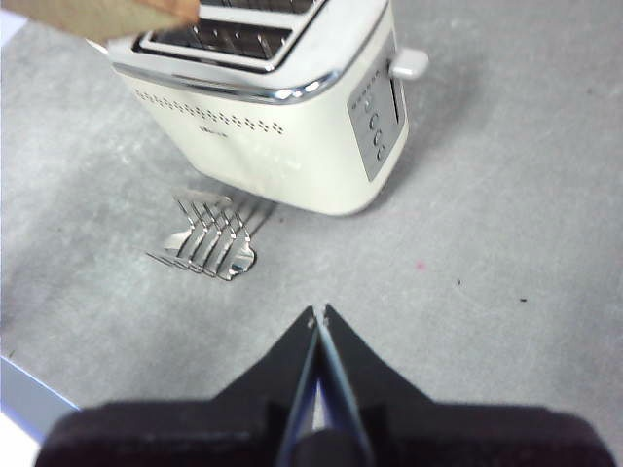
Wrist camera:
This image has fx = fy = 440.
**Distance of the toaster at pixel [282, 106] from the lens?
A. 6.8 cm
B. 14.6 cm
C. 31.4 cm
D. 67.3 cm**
C. 31.4 cm

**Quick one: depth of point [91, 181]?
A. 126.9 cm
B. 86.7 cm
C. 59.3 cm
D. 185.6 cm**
C. 59.3 cm

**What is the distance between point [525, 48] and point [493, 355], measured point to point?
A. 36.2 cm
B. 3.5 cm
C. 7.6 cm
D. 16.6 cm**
A. 36.2 cm

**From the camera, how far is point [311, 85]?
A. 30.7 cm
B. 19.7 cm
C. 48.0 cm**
A. 30.7 cm

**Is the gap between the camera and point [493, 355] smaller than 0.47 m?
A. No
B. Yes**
B. Yes

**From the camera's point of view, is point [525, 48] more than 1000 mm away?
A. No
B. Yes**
A. No

